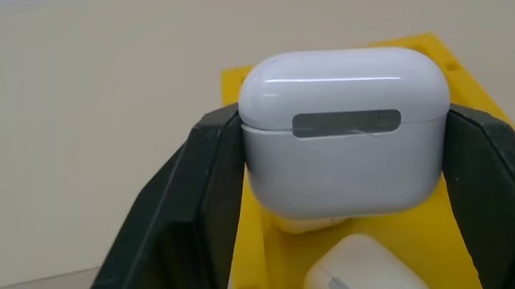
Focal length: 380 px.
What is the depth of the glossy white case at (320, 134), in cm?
8.9
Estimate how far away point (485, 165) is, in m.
0.07
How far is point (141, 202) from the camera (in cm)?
6.5
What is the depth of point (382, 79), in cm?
8.5
